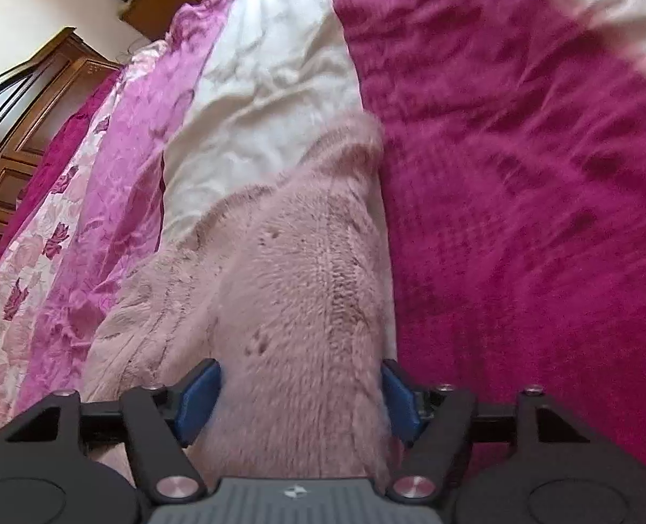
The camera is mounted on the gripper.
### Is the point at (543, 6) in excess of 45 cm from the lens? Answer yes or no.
No.

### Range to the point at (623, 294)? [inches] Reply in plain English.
The estimated depth of the point at (623, 294) from the camera is 4.7 in.

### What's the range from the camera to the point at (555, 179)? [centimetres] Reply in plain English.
The depth of the point at (555, 179) is 17.0 cm.

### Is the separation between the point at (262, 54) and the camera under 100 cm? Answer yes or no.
Yes.

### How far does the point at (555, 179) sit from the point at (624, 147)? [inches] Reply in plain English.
The distance from the point at (624, 147) to the point at (555, 179) is 1.6 in.

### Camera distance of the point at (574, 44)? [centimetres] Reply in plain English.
The point at (574, 44) has a depth from the camera of 18.5 cm.

